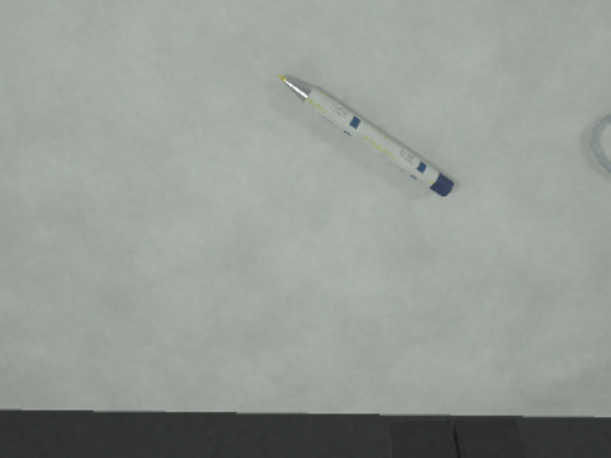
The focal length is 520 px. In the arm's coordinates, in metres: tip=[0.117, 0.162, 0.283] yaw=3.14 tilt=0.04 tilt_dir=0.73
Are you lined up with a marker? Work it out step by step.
Marker: pixel (369, 137)
Where the gripper would land: (408, 112)
Offset right in the picture ≈ -0.026 m
Offset up in the picture ≈ -0.013 m
Picture right, in the arm's axes = (cos(yaw), sin(yaw)) = (cos(3.14), sin(3.14)) = (-1.000, 0.002)
Picture up, in the arm's axes = (-sin(yaw), cos(yaw)) = (-0.002, -1.000)
Move = offset right × picture right + offset up × picture up = -0.026 × (-1.000, 0.002) + (-0.013) × (-0.002, -1.000) = (0.026, 0.013) m
Goal = tip + move = (0.117, 0.162) + (0.026, 0.013) = (0.143, 0.175) m
Distance to move = √(0.026² + 0.013²) = 0.029 m
Lined up (within 0.02 m)? 0.029 ≥ 0.02, so no
